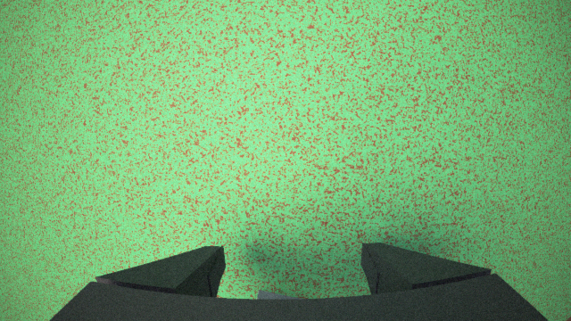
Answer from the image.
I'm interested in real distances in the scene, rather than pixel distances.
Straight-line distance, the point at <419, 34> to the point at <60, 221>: 255 mm.
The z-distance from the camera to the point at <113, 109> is 144 mm.
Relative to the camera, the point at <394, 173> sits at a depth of 146 mm.
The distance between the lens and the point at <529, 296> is 163 mm.
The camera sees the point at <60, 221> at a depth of 159 mm.
